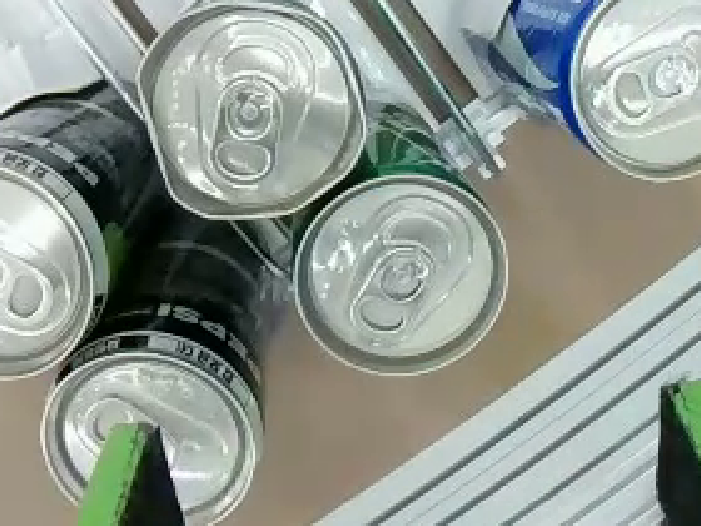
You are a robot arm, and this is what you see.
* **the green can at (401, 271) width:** 2.0 inches
